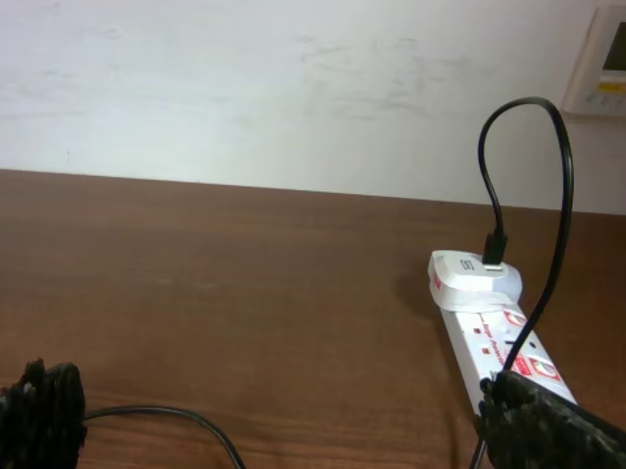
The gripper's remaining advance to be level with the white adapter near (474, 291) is 22.3 cm.
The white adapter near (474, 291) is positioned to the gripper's right.
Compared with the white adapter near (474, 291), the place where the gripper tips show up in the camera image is lower.
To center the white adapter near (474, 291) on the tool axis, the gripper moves 14.9 cm right and 11.5 cm down.
